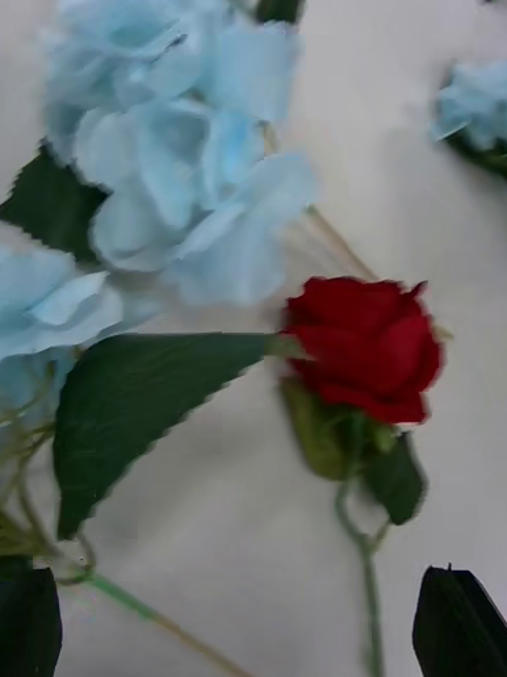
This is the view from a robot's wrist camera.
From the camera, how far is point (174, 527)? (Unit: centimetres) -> 23.0 cm.
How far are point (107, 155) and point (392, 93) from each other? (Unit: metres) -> 0.267 m.
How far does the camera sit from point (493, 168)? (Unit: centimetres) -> 40.7 cm.
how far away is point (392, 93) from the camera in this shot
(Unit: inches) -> 14.8 in.
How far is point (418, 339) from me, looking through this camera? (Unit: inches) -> 9.8 in.
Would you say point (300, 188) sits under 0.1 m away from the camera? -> No.
